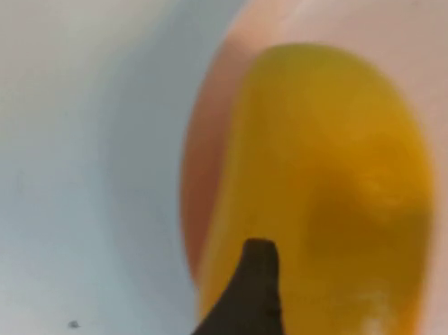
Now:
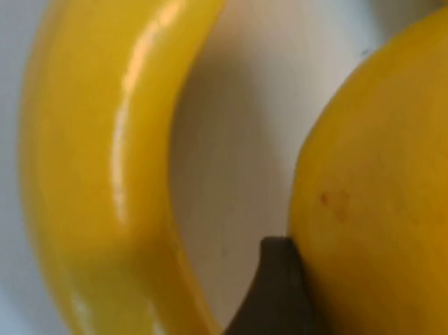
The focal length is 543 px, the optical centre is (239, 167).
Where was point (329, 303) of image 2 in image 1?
on the gripper
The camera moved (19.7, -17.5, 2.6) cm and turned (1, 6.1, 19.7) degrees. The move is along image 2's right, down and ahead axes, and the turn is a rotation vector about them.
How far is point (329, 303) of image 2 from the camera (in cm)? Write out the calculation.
In image 1: it moves with the camera, so can't triangulate
Depth: about 8.6 cm
